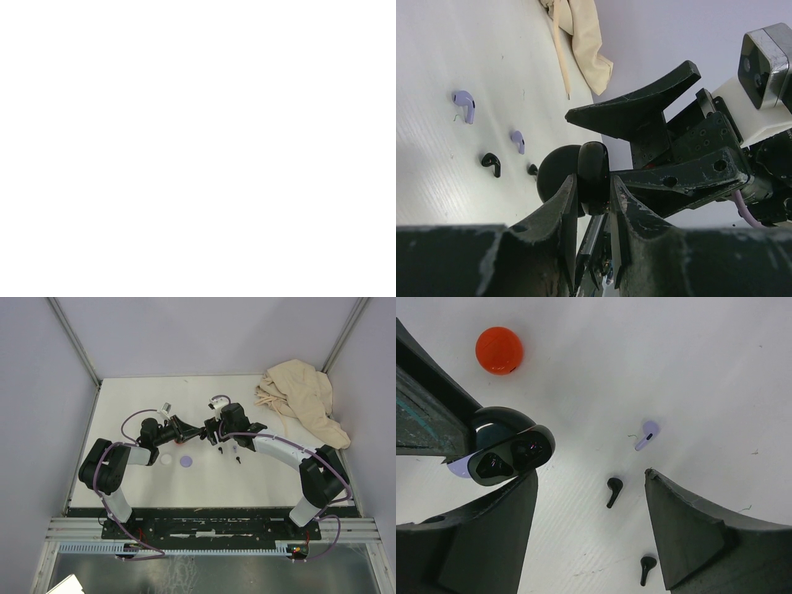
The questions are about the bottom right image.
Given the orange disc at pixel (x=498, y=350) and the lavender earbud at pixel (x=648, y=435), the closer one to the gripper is the lavender earbud.
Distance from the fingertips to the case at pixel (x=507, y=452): 0.055 m.
